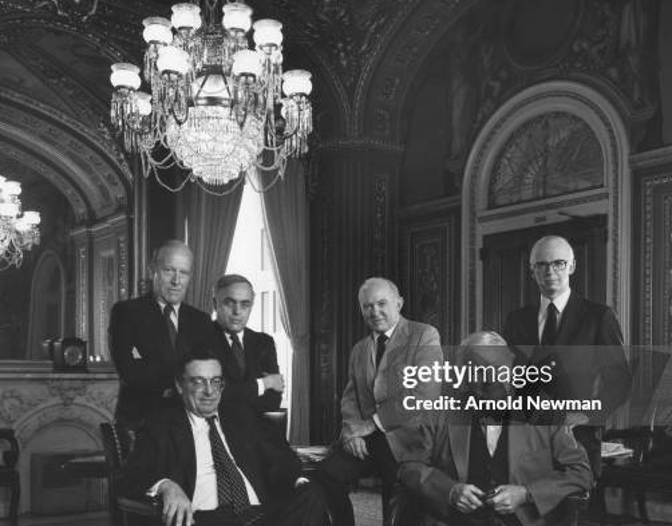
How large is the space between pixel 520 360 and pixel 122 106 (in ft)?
12.0

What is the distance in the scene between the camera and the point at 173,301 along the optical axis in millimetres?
4062

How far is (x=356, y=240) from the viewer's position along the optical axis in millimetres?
8711

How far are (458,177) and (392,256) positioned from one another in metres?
1.11

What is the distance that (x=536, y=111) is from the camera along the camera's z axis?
780 centimetres

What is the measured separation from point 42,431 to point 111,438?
3.77 meters

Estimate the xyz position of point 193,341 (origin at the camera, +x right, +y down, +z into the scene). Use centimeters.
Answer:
(-71, 39, 409)

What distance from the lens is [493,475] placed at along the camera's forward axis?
3.23 meters

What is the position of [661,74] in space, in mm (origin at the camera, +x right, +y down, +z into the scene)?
(2656, -1538, 6853)

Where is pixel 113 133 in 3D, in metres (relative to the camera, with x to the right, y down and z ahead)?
(-2.28, -1.33, 8.44)

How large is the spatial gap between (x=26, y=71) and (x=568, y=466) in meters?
6.87

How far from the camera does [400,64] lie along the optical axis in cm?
879

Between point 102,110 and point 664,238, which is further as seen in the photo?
point 102,110

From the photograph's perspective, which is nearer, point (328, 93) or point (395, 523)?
point (395, 523)

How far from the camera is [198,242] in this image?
8166 millimetres

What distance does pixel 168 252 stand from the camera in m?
3.92

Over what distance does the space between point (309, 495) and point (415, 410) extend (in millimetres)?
813

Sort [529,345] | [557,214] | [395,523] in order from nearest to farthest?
1. [395,523]
2. [529,345]
3. [557,214]

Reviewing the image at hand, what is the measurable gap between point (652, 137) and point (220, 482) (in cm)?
507

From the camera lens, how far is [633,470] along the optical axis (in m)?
5.86

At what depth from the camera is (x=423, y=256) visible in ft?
28.8

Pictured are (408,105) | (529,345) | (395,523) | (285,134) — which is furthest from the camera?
(408,105)

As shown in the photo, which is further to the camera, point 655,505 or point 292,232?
point 292,232
